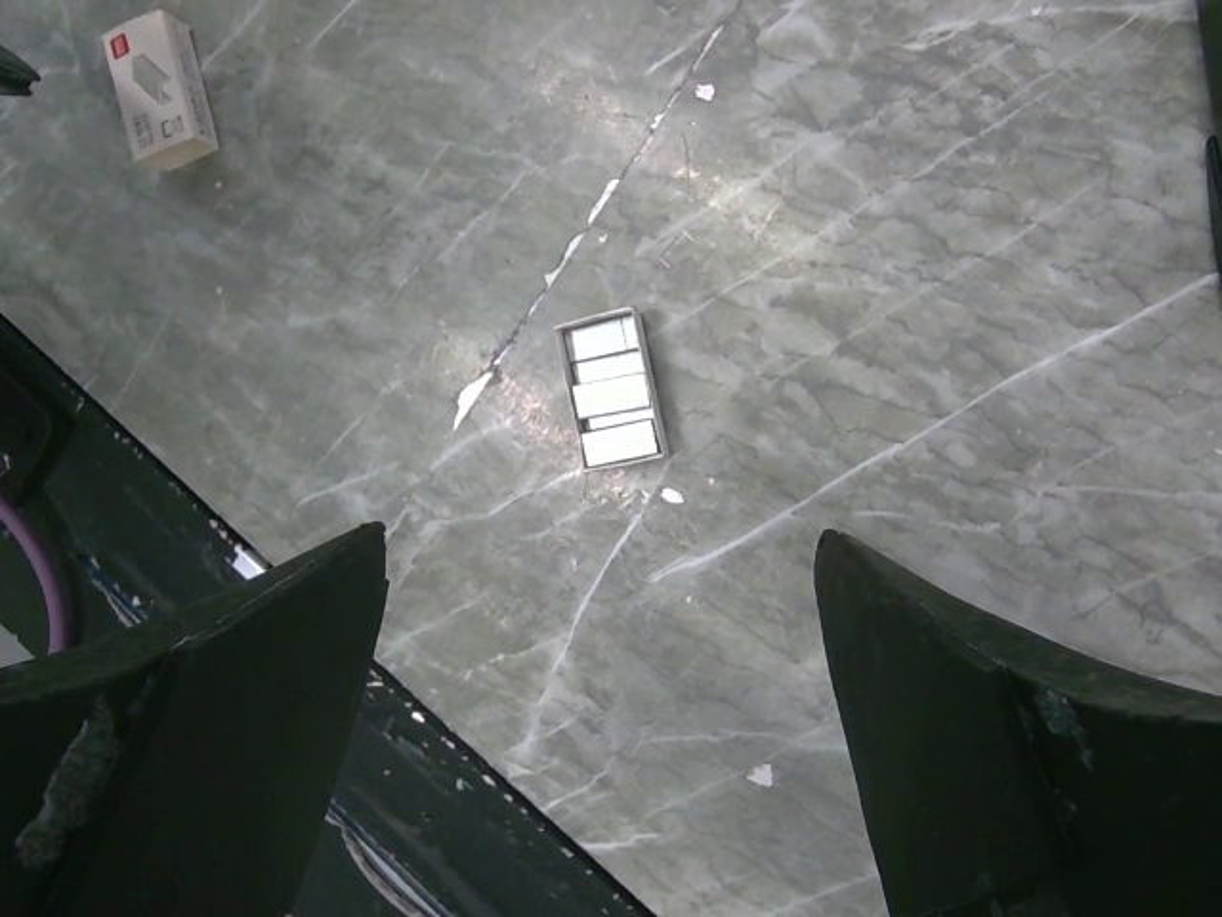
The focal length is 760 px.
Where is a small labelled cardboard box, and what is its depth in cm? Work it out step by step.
Pixel: (149, 52)
Opposite edges: (118, 102), (201, 80)
Size in pixels = √((201 - 118)² + (102 - 80)²) = 86 px
True size ≈ 3.5 cm
Distance = focal length · true size / size in pixels = 760 · 3.5 / 86 = 30.9 cm
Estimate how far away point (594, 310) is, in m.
0.28
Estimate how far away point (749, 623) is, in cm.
27.0
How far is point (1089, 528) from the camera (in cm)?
23.8
